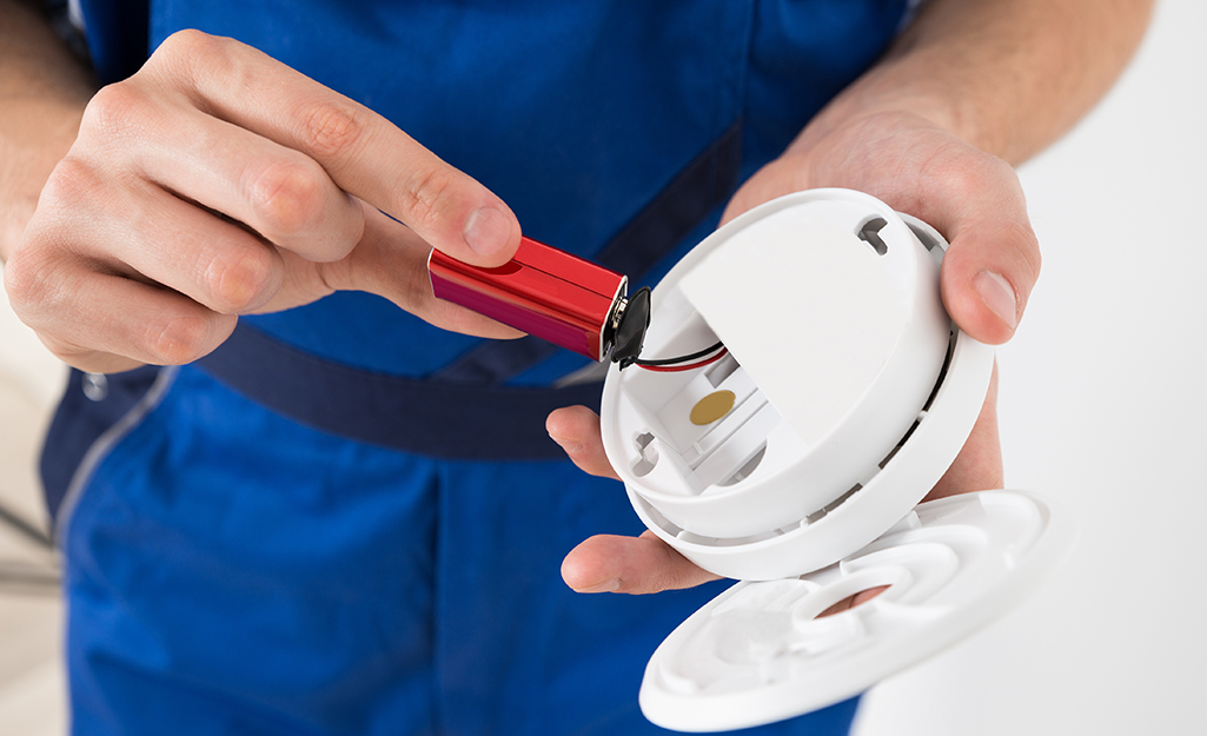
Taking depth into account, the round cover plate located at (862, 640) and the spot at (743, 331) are 3.4 inches apart.
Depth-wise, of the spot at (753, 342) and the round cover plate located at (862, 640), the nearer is the round cover plate located at (862, 640).
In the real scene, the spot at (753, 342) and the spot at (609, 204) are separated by 3.7 inches, point to point.
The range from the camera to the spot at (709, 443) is 12.4 inches.
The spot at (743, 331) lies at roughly 11.8 inches from the camera.
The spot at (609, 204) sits 14.5 inches from the camera.
